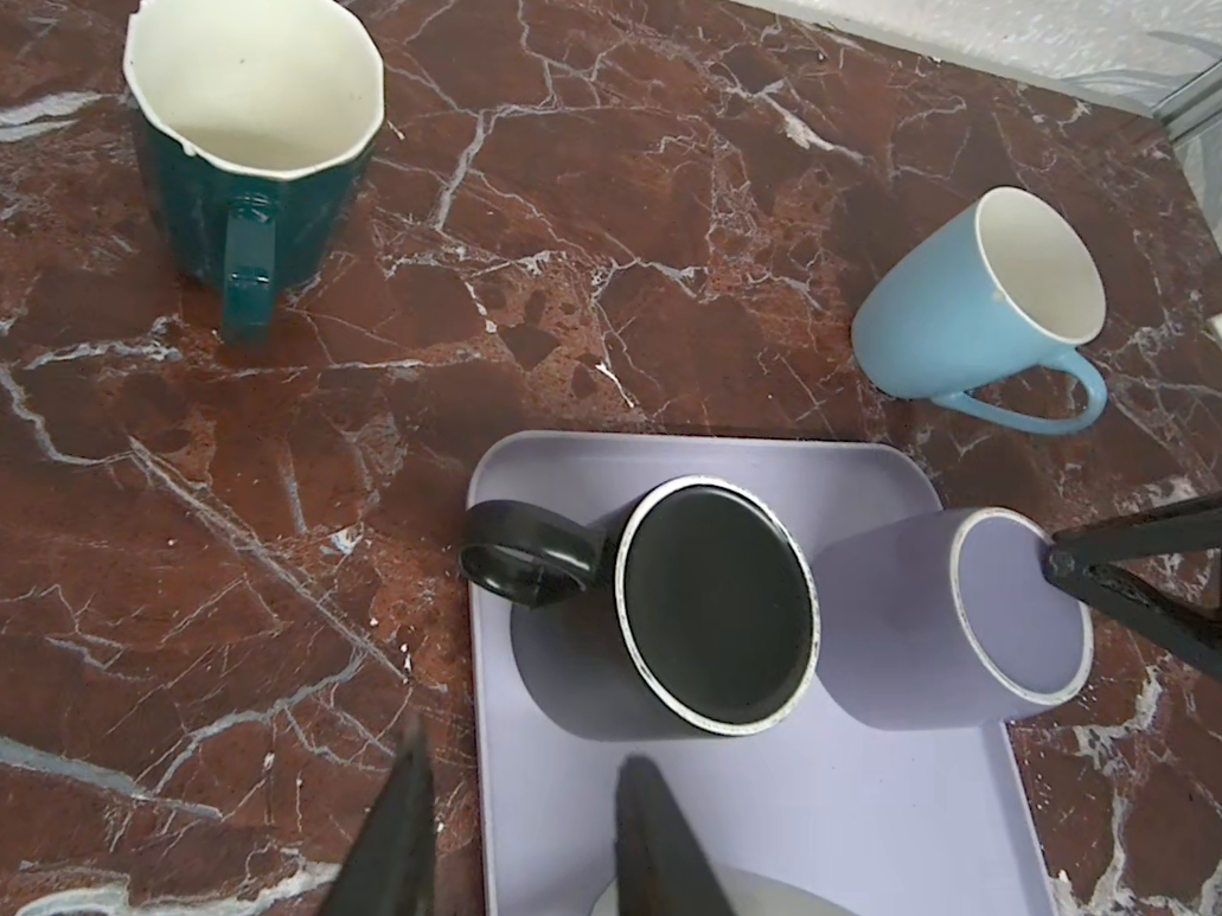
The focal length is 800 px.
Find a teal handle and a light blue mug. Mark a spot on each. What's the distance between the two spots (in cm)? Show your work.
Teal handle: at (249, 248), depth ≈ 25.8 cm
Light blue mug: at (992, 302), depth ≈ 38.5 cm
Offset across the image ≈ 31.5 cm
Depth offset = 38.5 − 25.8 = 12.7 cm
Total distance = √(offset across the image² + depth offset²) = √(31.5² + 12.7²) = 34.0 cm
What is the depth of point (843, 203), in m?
0.528
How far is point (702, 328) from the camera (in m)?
0.443
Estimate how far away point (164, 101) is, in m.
0.293
